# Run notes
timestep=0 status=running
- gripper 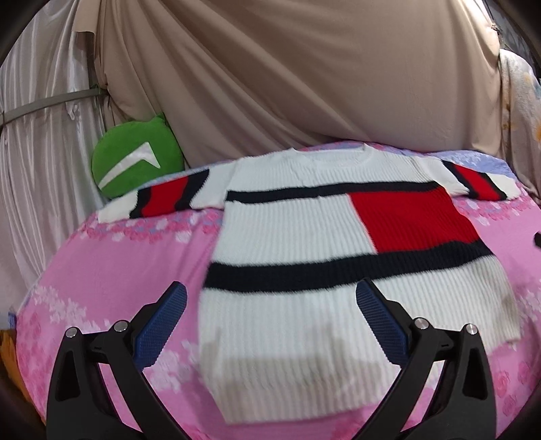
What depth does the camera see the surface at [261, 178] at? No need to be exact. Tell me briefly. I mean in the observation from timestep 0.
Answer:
About 43 cm.
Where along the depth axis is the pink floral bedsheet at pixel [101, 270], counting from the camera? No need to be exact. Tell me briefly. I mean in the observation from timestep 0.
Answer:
Somewhere near 28 cm.
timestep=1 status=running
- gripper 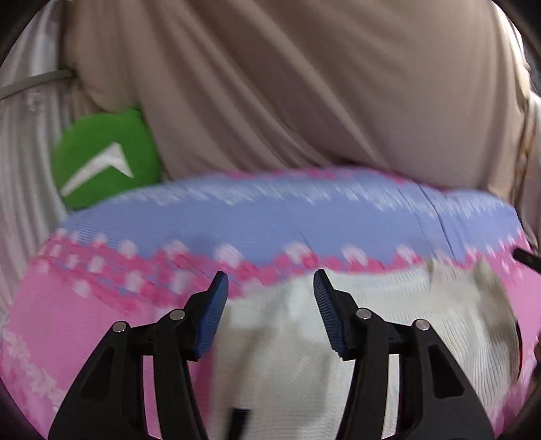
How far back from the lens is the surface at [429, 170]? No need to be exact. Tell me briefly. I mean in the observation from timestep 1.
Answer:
Around 43 cm.
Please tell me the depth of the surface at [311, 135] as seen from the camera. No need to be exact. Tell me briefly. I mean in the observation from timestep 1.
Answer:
Roughly 45 cm from the viewpoint.
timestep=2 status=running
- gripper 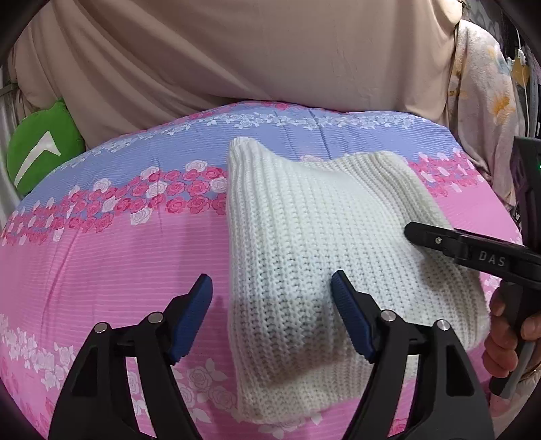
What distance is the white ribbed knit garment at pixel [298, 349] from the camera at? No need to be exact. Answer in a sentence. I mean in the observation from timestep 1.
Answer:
The white ribbed knit garment at pixel [298, 349] sits about 19 cm away.
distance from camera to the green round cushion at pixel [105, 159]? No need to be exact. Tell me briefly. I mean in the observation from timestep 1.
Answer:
Looks like 39 cm.
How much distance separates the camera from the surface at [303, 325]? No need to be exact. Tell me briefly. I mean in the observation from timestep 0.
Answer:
Close to 18 cm.
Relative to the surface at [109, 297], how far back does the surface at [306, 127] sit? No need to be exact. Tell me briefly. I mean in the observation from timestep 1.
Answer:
Roughly 20 cm farther from the camera.
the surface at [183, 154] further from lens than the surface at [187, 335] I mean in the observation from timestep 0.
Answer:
yes
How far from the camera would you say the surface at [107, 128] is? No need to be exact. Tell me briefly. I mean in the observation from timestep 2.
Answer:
44 cm.
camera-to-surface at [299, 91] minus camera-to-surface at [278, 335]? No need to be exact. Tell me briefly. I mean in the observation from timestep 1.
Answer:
By about 14 cm.
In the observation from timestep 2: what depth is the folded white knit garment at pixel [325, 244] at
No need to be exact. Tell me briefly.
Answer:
14 cm, roughly.
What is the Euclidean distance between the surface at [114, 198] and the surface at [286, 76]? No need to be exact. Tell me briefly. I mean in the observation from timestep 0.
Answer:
Approximately 67 cm.
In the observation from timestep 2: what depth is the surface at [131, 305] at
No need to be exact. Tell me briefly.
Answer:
About 17 cm.
